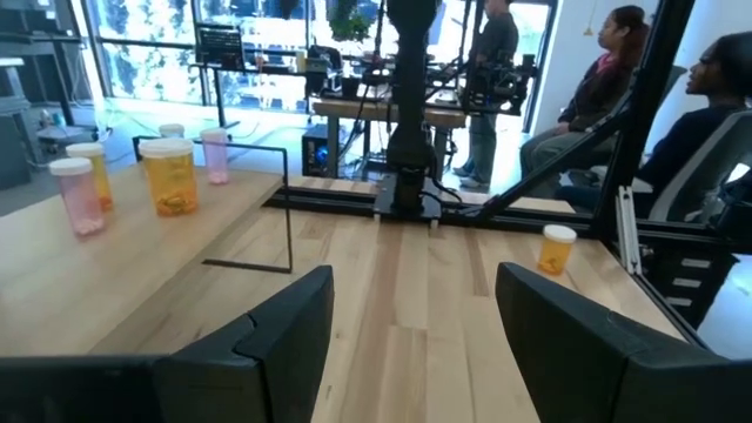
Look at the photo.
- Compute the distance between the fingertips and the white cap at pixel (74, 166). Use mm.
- 323 millimeters.
